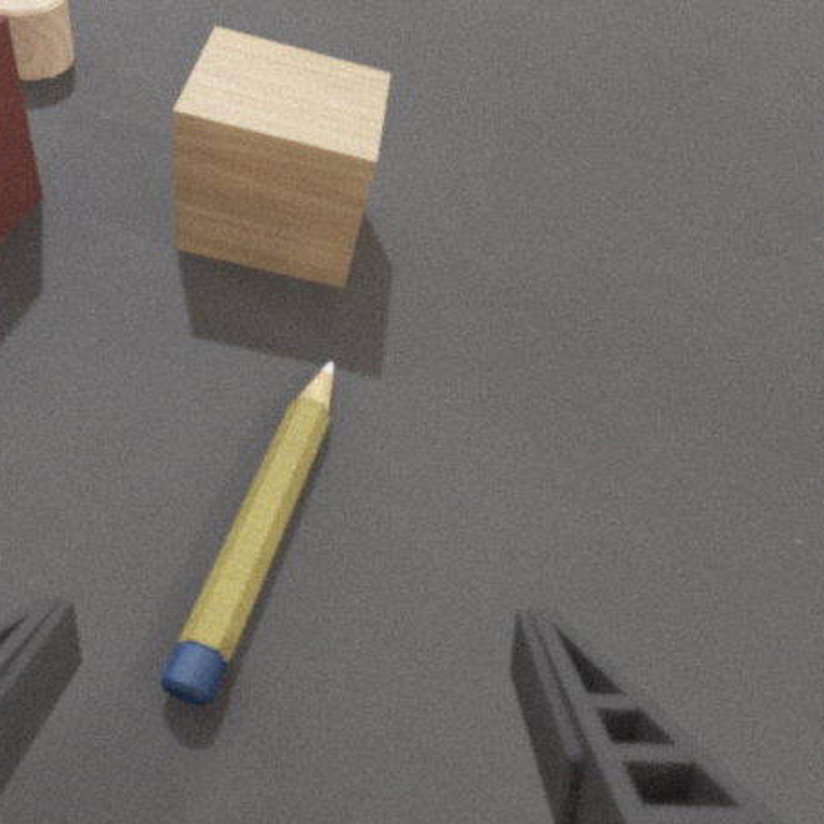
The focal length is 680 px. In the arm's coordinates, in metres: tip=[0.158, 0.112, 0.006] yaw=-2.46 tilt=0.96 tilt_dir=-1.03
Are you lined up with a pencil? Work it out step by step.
Pencil: at (248, 550)
Going straight down, the gripper lands at: (268, 699)
Gap right in the image ~ -0.008 m
Gap up in the image ~ 0.027 m
Image right, in the arm's axes = (cos(yaw), sin(yaw)) = (cos(-2.46), sin(-2.46)) = (-0.777, -0.630)
Image up, in the arm's axes = (-sin(yaw), cos(yaw)) = (0.630, -0.777)
Move = gap right * image right + gap up * image up = -0.008 * (-0.777, -0.630) + 0.027 * (0.630, -0.777) = (0.023, -0.016) m
New position = tip + move = (0.158, 0.112) + (0.023, -0.016) = (0.181, 0.096) m
Distance to move = sqrt(0.023**2 + (-0.016)**2) = 0.028 m
Lined up (within 0.02 m)? 0.028 >= 0.02, so no
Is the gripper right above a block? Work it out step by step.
Block: at (275, 157)
Going straight down, the gripper lands at: (268, 699)
Gap right in the image ~ -0.014 m
Gap up in the image ~ 0.122 m
Image right, in the arm's axes = (cos(yaw), sin(yaw)) = (cos(-2.46), sin(-2.46)) = (-0.777, -0.630)
Image up, in the arm's axes = (-sin(yaw), cos(yaw)) = (0.630, -0.777)
Move = gap right * image right + gap up * image up = -0.014 * (-0.777, -0.630) + 0.122 * (0.630, -0.777) = (0.088, -0.086) m
New position = tip + move = (0.158, 0.112) + (0.088, -0.086) = (0.246, 0.026) m
Distance to move = sqrt(0.088**2 + (-0.086)**2) = 0.123 m
Lined up (within 0.02 m)? 0.123 >= 0.02, so no
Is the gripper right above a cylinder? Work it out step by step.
Cylinder: at (35, 35)
Going straight down, the gripper lands at: (268, 699)
Gap right in the image ~ -0.096 m
Gap up in the image ~ 0.195 m
Image right, in the arm's axes = (cos(yaw), sin(yaw)) = (cos(-2.46), sin(-2.46)) = (-0.777, -0.630)
Image up, in the arm's axes = (-sin(yaw), cos(yaw)) = (0.630, -0.777)
Move = gap right * image right + gap up * image up = -0.096 * (-0.777, -0.630) + 0.195 * (0.630, -0.777) = (0.197, -0.091) m
New position = tip + move = (0.158, 0.112) + (0.197, -0.091) = (0.355, 0.021) m
Distance to move = sqrt(0.197**2 + (-0.091)**2) = 0.217 m
Lined up (within 0.02 m)? 0.217 >= 0.02, so no
